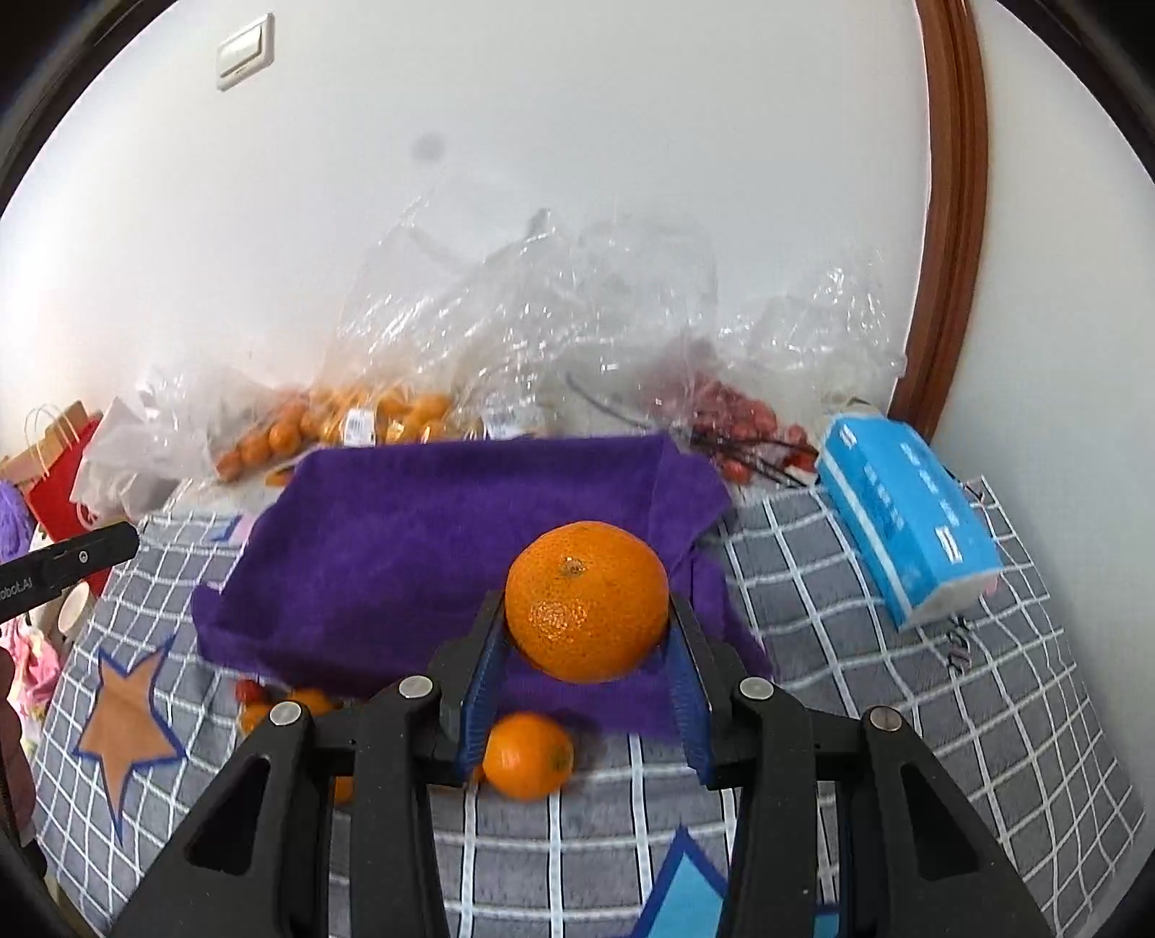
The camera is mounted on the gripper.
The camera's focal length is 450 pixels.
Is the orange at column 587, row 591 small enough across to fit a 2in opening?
yes

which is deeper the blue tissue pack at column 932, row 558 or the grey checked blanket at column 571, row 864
the blue tissue pack

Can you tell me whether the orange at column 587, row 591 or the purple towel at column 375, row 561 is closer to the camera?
the orange

